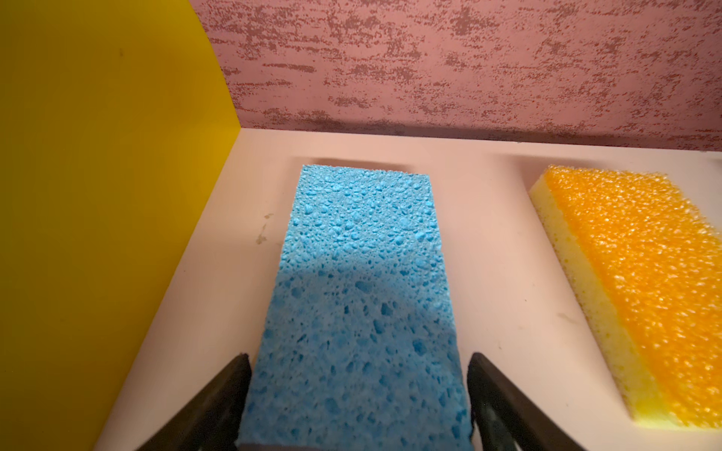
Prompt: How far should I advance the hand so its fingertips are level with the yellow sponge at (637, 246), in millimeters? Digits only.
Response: 39

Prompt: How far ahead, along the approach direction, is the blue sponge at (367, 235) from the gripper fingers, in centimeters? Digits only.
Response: 3.5

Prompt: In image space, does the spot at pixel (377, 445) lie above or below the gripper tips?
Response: below

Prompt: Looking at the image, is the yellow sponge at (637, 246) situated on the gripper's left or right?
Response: right

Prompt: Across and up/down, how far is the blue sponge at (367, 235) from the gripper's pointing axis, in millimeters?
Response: 4 right; 33 up

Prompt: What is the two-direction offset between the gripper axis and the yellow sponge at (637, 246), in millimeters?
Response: 131 right; 25 up

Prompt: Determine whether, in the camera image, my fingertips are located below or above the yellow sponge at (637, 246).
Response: below

